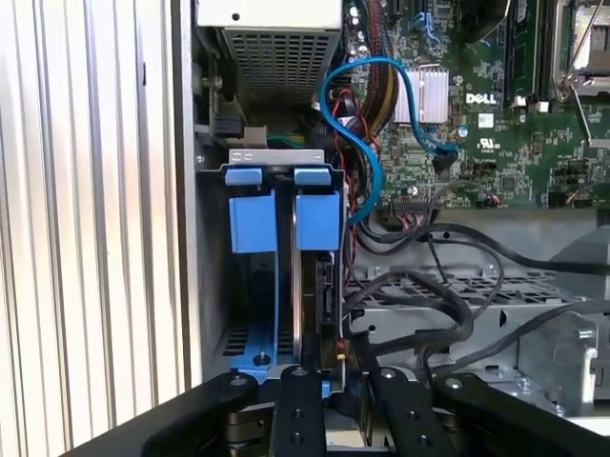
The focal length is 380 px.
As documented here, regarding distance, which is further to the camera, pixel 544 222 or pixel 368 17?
pixel 544 222

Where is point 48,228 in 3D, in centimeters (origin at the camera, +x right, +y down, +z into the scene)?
(-21.6, -0.4, 31.4)

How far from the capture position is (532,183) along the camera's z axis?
0.327 m

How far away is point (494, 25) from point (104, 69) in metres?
0.300

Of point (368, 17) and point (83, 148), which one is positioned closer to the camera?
point (368, 17)

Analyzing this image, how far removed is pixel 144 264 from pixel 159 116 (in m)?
0.126

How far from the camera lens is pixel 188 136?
158mm

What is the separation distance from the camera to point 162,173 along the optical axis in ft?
1.049

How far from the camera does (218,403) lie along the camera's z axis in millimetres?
98

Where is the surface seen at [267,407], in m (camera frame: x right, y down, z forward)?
(-0.010, 0.048, 0.104)

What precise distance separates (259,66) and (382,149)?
0.463 feet

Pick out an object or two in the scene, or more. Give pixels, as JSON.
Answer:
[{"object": "blue disk wire", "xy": [369, 157]}]

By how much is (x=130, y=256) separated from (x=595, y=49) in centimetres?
43.2

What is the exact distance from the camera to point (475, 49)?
0.309 metres

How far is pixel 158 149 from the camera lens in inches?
12.51

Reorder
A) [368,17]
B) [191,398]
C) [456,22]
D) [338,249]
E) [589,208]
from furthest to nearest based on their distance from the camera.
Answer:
[589,208] > [456,22] > [368,17] > [338,249] > [191,398]

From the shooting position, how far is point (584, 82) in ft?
1.029

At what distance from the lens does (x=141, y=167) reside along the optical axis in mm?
318
